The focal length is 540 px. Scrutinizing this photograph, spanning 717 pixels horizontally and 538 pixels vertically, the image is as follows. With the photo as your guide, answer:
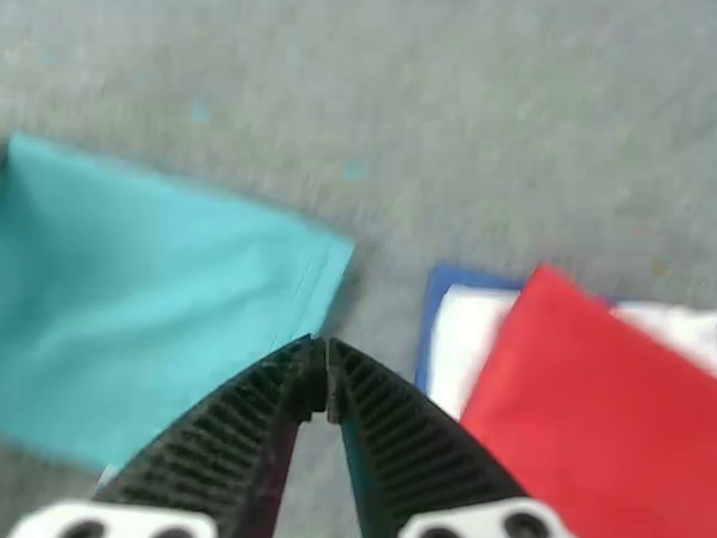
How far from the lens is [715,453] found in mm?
256

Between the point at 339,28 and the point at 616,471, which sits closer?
the point at 616,471

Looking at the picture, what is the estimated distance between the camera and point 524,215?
303 millimetres

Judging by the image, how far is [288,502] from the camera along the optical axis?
284 mm

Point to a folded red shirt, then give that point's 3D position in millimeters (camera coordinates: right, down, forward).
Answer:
(616, 406), at (119, 63, 253)

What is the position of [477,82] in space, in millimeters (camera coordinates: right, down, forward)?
(66, -103, 303)

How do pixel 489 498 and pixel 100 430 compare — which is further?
pixel 100 430

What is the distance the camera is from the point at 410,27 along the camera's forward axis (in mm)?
299

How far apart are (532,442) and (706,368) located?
0.329 feet

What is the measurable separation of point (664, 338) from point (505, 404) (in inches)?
3.65

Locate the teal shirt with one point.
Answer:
(136, 335)

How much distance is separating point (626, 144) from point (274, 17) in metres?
0.21

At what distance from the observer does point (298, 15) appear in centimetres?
29.1

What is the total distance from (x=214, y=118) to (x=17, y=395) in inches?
6.66

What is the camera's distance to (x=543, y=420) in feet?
0.82

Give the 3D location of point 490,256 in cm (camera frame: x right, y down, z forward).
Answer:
(7.2, -0.7, 29.9)

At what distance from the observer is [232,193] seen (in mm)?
283

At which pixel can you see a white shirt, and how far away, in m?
(473, 335), 0.265 m

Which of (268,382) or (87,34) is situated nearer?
(268,382)

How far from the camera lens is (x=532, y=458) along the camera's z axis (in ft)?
0.81
